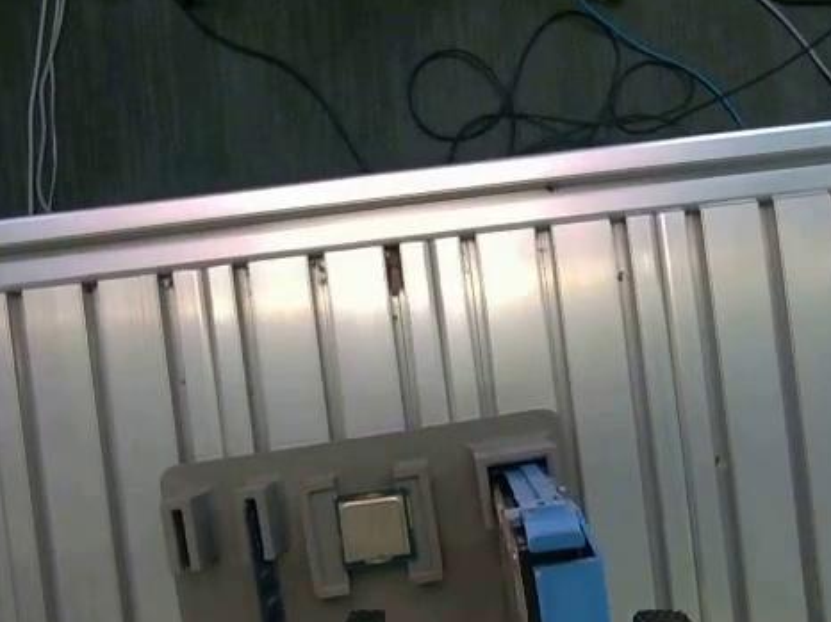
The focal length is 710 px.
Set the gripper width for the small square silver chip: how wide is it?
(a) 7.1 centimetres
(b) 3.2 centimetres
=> b
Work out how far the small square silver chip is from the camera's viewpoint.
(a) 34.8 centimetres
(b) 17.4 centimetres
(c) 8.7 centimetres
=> a
